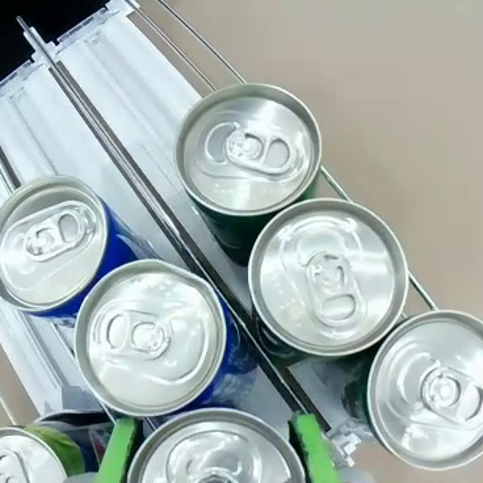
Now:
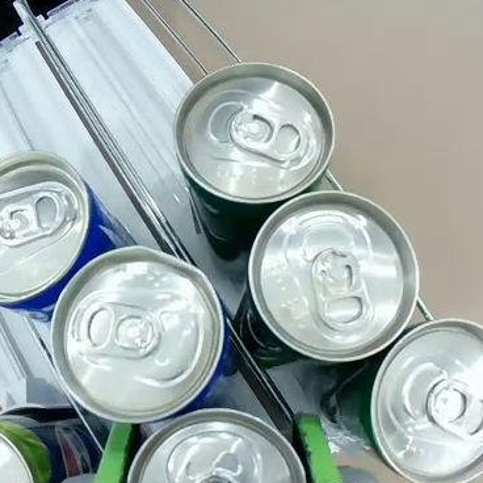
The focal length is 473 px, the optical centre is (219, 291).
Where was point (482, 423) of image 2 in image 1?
[478, 408]
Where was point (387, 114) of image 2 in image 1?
[391, 111]
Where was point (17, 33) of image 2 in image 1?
[30, 61]
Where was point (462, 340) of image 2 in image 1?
[454, 330]
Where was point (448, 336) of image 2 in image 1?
[439, 327]
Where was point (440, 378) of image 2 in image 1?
[433, 367]
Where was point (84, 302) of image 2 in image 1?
[104, 309]
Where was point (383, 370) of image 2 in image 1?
[377, 363]
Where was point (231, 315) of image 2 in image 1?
[248, 315]
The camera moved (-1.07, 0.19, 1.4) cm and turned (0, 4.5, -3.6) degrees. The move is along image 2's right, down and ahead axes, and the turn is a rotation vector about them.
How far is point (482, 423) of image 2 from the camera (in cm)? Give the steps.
Match in image 1: (478, 408)
Lens distortion: too large to triangulate
Estimated depth ≈ 12.8 cm
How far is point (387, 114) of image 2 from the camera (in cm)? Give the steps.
Match in image 1: (391, 111)
Lens distortion: too large to triangulate
Estimated depth ≈ 29.6 cm
